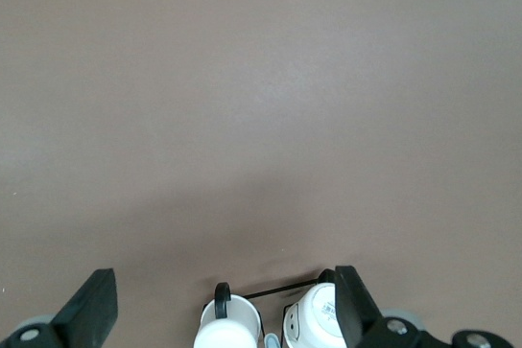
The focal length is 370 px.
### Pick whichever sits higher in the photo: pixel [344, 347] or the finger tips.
the finger tips

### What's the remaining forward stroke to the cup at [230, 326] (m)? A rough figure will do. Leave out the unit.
0.32

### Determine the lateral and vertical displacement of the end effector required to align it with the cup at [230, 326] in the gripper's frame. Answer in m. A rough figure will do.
left: 0.01 and down: 0.24

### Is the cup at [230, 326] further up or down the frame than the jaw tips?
down

